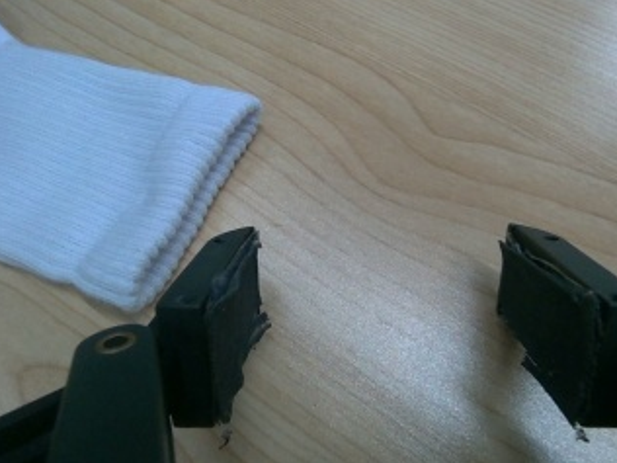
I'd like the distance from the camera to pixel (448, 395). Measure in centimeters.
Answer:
9.7 centimeters.
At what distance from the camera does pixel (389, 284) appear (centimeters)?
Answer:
Estimated at 11.1 centimeters.
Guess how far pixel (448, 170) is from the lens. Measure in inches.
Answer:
I'd estimate 4.9 inches.
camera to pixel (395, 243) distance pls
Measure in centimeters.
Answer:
That's 11.6 centimeters.
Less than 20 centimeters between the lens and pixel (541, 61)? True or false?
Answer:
true
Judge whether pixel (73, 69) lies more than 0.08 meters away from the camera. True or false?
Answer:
true
